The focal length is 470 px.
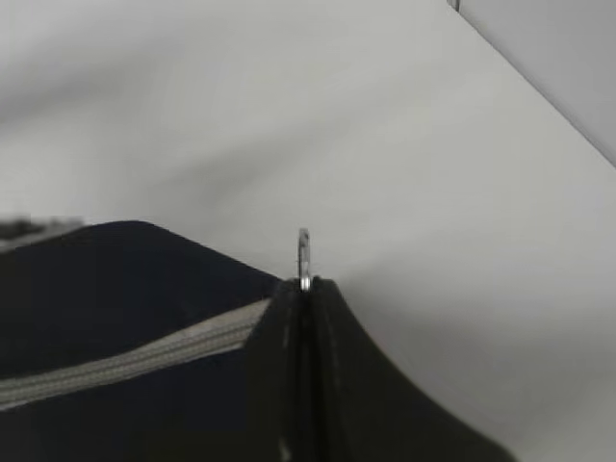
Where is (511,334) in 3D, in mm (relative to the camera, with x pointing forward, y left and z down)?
(302, -128, 77)

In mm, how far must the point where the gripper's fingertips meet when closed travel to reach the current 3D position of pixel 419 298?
216

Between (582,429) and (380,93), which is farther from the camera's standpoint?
(380,93)

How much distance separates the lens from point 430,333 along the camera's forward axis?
1.015 ft

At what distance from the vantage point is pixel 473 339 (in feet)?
0.997

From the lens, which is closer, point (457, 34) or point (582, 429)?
point (582, 429)

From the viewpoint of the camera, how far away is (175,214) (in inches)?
15.15

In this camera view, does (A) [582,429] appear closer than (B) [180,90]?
Yes

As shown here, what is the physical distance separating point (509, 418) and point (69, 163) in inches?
15.76

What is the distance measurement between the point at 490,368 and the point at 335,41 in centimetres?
31.1

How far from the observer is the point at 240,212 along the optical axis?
37.6 cm

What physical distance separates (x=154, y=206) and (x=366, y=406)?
1.158ft

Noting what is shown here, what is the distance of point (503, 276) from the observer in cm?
32.0

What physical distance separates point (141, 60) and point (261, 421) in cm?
47.7

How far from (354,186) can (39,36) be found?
39.9 cm

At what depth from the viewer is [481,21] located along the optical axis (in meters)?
0.417

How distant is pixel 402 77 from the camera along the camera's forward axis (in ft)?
1.354

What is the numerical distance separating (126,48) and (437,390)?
431mm

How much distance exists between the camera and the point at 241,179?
39.1 centimetres

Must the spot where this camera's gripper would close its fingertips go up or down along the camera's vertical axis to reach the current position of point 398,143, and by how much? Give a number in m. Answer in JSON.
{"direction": "up", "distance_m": 0.082}

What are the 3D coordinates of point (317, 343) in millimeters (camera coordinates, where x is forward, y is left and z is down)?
(90, -1, 25)

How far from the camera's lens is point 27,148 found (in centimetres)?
44.4

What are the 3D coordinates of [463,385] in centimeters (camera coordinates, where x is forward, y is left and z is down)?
(29.1, -9.4, 10.5)

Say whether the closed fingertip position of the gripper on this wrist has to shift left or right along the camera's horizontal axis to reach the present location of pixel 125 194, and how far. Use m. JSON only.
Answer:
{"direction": "left", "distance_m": 0.155}

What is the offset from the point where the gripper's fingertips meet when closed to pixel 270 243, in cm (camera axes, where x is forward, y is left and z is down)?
(23.7, 2.9, -0.2)
